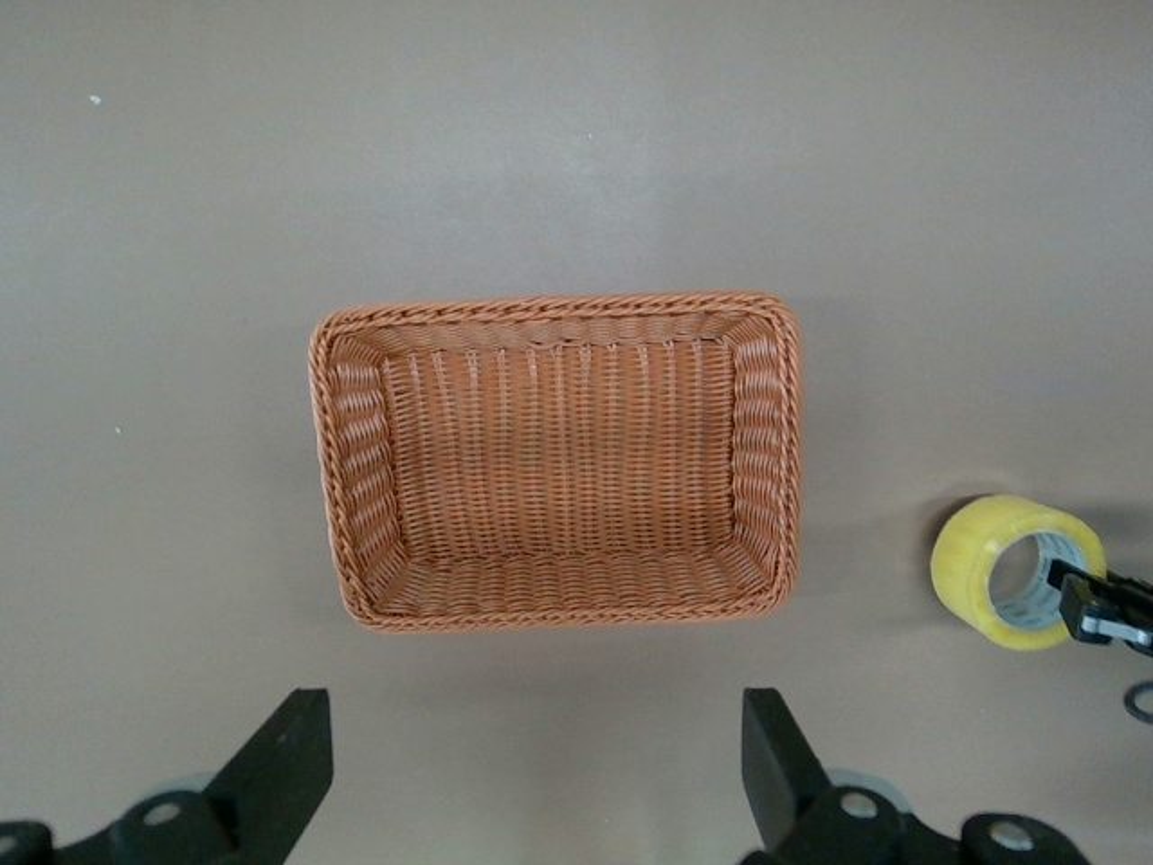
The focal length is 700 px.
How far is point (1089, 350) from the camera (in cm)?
55.6
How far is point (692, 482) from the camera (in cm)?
56.4
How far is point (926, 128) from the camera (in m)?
0.517
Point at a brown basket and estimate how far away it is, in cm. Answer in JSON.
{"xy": [543, 460], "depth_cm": 55.7}
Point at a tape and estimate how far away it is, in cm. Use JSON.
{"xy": [991, 523], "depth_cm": 53.9}
